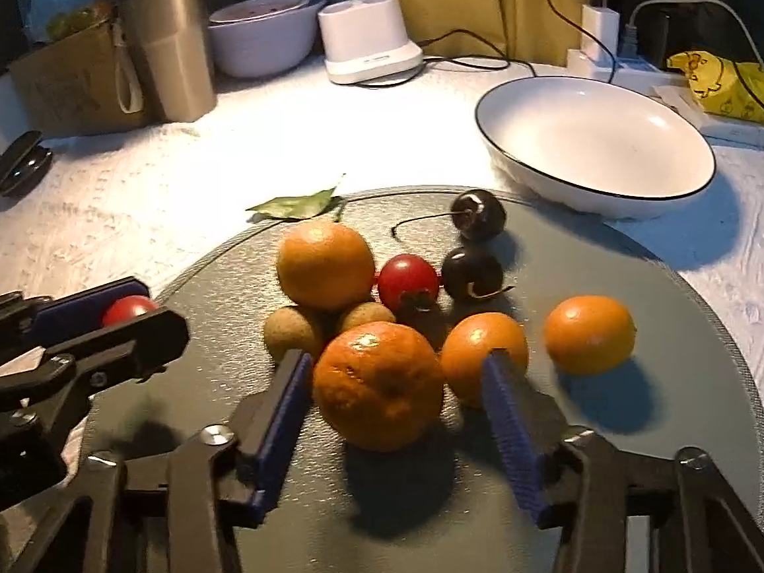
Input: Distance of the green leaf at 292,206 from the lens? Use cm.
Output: 24.5 centimetres
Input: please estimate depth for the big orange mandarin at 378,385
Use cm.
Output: 11.8 centimetres
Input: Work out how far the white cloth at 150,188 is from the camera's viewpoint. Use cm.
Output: 28.2 centimetres
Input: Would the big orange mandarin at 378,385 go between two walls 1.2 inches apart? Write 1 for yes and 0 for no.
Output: 0
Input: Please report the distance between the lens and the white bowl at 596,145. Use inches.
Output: 10.6 inches
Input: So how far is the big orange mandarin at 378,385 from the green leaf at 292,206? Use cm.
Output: 15.6 centimetres
